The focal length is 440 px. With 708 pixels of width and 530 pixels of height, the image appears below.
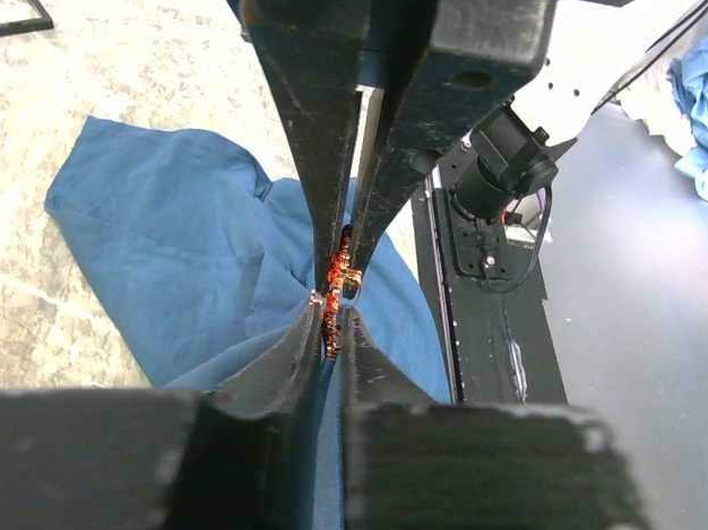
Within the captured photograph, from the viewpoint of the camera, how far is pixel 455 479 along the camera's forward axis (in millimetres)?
30

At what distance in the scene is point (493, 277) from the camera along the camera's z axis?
1.574 feet

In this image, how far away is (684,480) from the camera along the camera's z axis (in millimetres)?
433

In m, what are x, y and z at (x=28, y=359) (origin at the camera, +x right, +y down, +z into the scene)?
(-0.240, 0.070, 0.322)

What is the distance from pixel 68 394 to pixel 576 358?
1.676ft

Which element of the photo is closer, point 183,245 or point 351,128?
point 351,128

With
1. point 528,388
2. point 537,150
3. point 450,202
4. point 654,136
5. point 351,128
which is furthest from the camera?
point 654,136

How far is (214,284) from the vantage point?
1.264 ft

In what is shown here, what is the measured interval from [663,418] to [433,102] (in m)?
0.525

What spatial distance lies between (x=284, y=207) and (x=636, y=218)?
502 millimetres

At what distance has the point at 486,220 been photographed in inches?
20.16

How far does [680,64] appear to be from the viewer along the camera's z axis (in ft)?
2.261

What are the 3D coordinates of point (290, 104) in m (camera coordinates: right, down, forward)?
(-0.014, -0.034, 0.095)

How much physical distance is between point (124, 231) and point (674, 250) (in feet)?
2.242

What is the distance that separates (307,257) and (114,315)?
0.166 meters

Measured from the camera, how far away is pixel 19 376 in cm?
31.5

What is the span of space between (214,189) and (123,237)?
0.095m

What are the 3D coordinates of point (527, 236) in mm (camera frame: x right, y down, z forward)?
(208, -34, 530)

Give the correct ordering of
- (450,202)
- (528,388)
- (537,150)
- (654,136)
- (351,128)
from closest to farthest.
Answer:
(351,128), (537,150), (528,388), (450,202), (654,136)

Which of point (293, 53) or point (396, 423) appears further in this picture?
point (293, 53)

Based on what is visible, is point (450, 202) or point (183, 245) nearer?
point (183, 245)

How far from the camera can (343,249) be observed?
150 mm

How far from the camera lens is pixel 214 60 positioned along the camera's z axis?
529mm
